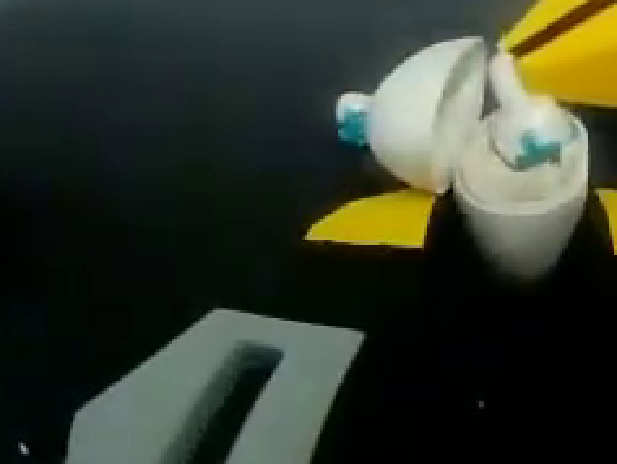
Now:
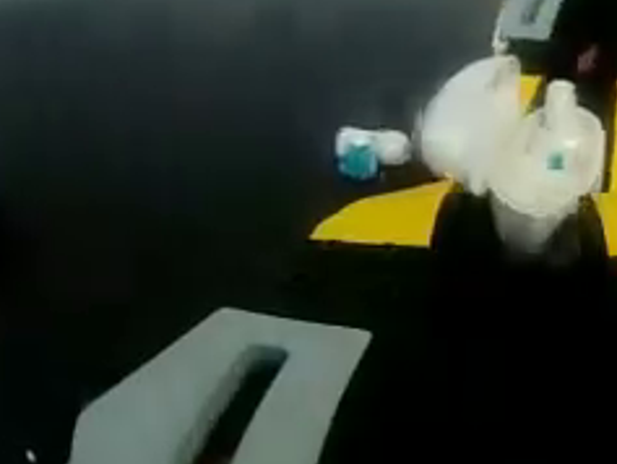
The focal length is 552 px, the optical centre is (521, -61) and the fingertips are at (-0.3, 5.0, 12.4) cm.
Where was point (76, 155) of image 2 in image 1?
[73, 145]
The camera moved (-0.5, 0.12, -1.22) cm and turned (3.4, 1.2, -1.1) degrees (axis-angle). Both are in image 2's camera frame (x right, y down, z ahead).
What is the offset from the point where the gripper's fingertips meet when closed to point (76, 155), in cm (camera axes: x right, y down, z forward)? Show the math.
Match in image 1: (73, 145)
Lens distortion: too large to triangulate
Depth by eye ≈ 15.1 cm
Right of the camera ≈ -17.5 cm
Down from the camera ≈ 8.5 cm
From the fingertips = (right, down, depth) − fingertips = (-17.5, 8.5, 15.1) − (-0.3, 5.0, 12.4) = (-17.2, 3.5, 2.7) cm
Between the fingers? no
